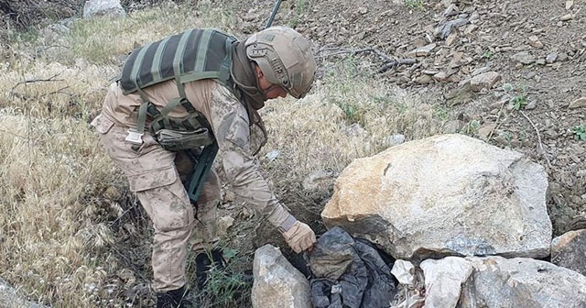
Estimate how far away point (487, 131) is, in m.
4.81
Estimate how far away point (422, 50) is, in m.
6.69
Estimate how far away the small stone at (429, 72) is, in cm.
623.0
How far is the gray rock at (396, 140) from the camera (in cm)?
477.3
